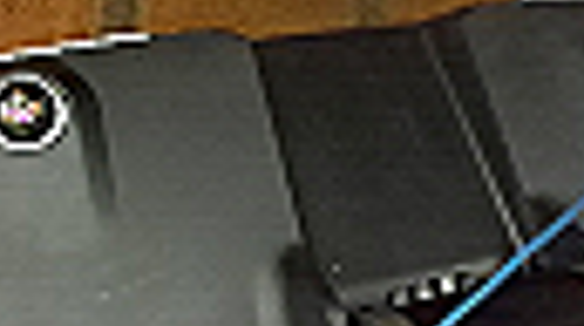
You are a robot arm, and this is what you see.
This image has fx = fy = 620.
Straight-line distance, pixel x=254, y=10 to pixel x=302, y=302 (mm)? Approximately 493 millimeters.
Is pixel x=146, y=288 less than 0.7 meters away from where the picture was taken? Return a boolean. True
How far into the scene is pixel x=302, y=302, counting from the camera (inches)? Approximately 16.5 inches.
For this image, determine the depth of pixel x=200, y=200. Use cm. Approximately 43.9 centimeters.
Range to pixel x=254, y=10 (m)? Approximately 0.810 meters.
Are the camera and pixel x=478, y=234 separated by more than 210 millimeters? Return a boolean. True
